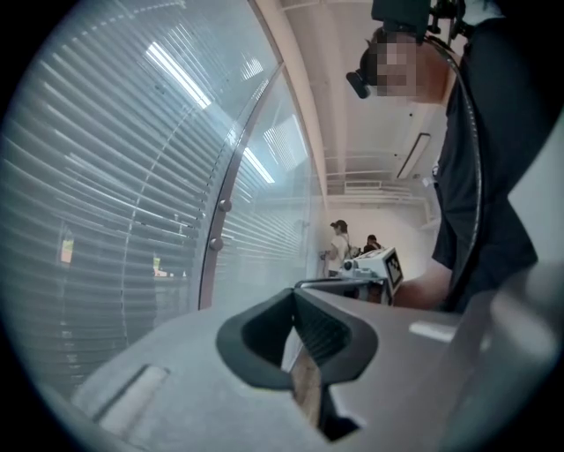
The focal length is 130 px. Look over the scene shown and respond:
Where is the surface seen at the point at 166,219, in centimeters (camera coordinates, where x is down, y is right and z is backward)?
(-0.7, -23.3, -21.1)

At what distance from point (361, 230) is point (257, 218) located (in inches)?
130.05

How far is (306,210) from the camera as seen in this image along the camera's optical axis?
52.87 inches

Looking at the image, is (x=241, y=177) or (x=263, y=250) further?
(x=263, y=250)

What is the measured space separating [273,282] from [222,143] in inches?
26.06

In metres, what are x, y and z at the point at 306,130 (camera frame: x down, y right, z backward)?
(-0.932, 0.209, -1.169)

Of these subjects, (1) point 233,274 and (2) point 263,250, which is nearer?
(1) point 233,274

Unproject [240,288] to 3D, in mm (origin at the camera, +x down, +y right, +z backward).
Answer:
(226, -157, -423)

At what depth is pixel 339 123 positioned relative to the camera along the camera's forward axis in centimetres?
200.0

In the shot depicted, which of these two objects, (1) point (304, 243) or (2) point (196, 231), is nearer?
(2) point (196, 231)

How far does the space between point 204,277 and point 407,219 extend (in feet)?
13.775

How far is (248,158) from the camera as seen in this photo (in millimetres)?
439

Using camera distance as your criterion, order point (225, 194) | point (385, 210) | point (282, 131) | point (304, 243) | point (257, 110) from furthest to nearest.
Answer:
1. point (385, 210)
2. point (304, 243)
3. point (282, 131)
4. point (257, 110)
5. point (225, 194)

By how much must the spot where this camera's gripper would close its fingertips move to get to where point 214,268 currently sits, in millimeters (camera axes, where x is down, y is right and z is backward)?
(62, -186, -192)

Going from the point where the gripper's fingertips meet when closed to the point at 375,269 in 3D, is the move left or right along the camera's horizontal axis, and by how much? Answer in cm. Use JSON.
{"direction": "right", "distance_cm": 13.2}

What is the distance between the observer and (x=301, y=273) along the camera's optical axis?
4.090 ft

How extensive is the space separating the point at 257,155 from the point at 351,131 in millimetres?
2578

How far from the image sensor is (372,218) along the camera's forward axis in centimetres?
309.2

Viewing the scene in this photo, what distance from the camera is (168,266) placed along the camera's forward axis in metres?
0.211

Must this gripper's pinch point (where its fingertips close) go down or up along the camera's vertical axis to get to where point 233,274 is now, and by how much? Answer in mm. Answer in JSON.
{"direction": "down", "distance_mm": 111}

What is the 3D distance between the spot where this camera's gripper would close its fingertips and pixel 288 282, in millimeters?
884

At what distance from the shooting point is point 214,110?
277mm

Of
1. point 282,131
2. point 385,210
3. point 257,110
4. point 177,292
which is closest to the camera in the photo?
point 177,292

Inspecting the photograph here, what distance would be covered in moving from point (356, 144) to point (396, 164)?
1.195 m

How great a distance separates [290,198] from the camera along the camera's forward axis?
0.885 metres

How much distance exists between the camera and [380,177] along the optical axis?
3046mm

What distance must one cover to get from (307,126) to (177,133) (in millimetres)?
1349
